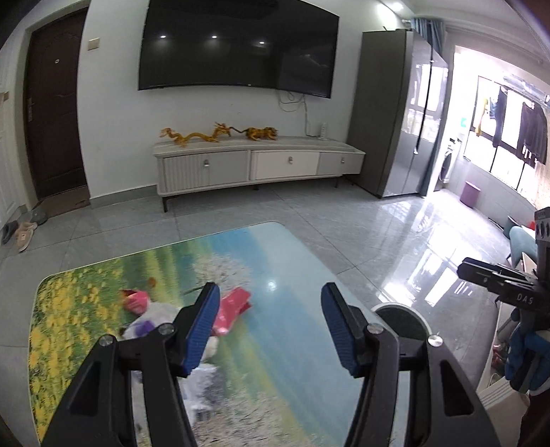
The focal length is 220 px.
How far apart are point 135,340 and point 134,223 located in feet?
4.572

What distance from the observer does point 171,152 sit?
1.141 m

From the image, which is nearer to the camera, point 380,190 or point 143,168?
point 143,168

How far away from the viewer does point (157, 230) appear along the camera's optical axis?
1159mm

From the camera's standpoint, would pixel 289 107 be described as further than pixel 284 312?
Yes

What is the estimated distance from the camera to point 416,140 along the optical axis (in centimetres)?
173.4

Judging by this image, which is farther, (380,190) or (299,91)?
(380,190)

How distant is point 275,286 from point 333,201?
150.9cm

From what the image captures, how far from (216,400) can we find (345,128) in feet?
7.743

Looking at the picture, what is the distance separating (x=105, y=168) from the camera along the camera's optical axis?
3.889ft

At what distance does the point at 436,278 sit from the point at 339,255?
697 millimetres

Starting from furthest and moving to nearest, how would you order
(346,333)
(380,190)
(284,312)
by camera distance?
(380,190) → (284,312) → (346,333)

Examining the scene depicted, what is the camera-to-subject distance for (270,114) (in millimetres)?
1618

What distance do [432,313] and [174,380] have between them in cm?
124.0

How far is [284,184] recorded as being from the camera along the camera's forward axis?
74.60 inches

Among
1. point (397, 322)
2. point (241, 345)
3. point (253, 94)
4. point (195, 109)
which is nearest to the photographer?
point (241, 345)

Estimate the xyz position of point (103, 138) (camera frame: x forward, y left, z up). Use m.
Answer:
(1.069, 1.178, 0.601)

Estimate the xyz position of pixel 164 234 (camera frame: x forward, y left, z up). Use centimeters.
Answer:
(113.6, 63.6, -5.9)

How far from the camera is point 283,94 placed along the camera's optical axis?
156.2 centimetres

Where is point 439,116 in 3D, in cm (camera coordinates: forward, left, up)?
(171.8, -187.0, 123.6)

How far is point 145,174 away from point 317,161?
1.359 m

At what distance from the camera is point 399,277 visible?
3.479 feet

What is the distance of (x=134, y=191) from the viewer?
1.391 metres
